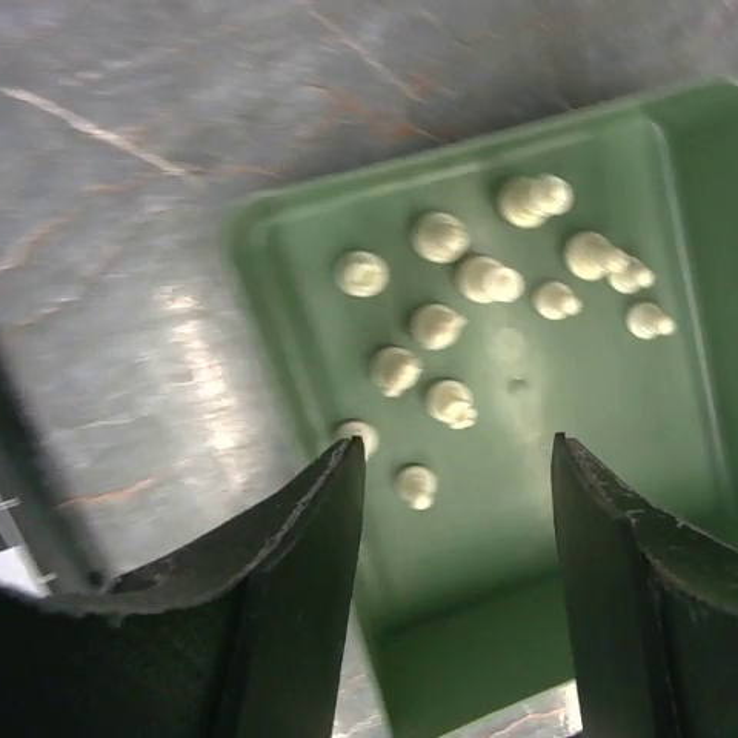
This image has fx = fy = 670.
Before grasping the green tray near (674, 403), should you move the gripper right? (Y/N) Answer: Y
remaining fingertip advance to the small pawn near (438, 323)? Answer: Around 4.1 in to go.
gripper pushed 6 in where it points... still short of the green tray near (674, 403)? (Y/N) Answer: N
